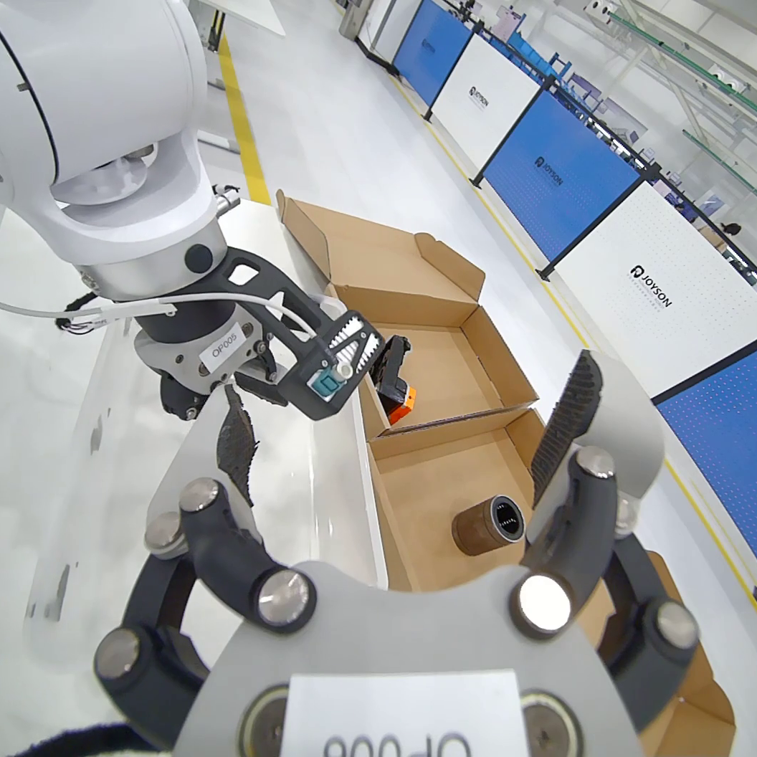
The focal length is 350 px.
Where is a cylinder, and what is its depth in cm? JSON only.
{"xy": [493, 524], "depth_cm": 36.0}
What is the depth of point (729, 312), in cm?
217.7
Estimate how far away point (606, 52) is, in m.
3.861
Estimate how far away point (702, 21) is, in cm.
340.9
